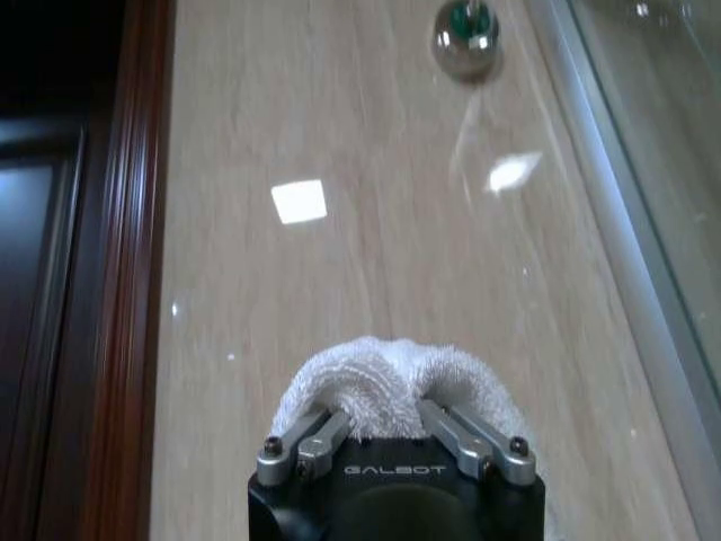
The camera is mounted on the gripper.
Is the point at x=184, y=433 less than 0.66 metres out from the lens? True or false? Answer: True.
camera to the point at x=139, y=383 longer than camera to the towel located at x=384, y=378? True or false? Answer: True.
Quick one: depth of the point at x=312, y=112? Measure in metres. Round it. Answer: 0.44 metres.
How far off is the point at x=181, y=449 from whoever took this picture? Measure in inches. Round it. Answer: 14 inches.
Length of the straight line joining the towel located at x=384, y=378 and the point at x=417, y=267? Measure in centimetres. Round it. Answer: 24 centimetres.
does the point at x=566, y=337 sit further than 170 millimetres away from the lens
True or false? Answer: True.
